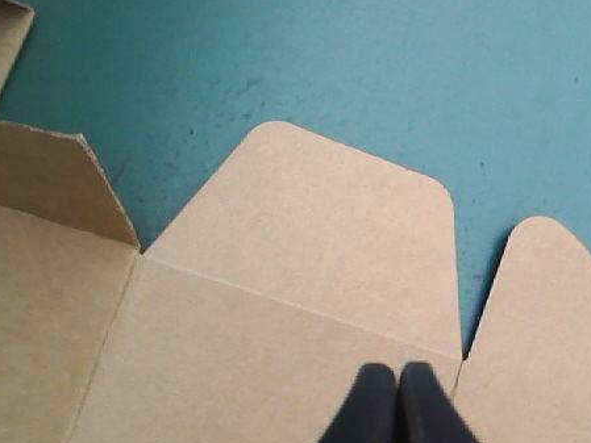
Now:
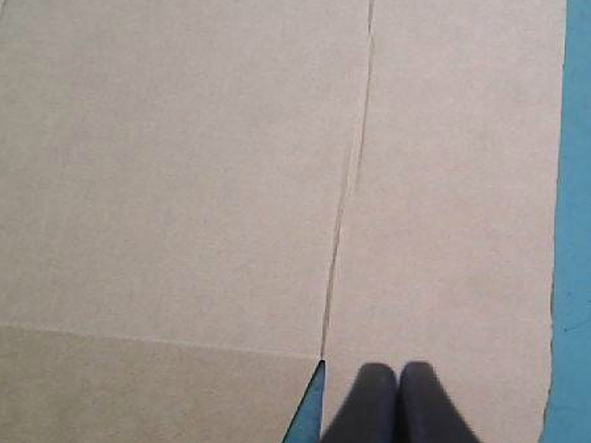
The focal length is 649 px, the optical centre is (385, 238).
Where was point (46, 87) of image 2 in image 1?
out of view
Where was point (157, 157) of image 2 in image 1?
out of view
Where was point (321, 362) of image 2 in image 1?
out of view
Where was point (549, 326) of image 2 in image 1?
out of view
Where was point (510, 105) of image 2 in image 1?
out of view
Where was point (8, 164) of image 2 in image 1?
out of view
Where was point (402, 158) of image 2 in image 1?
out of view
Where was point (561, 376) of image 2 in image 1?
out of view
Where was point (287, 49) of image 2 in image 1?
out of view
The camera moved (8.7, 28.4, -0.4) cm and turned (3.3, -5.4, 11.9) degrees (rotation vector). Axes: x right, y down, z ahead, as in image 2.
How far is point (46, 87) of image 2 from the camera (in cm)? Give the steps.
In image 1: out of view, so can't triangulate
Depth by eye ≈ 31.8 cm
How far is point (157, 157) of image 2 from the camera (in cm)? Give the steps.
In image 1: out of view, so can't triangulate
Depth by eye ≈ 31.0 cm
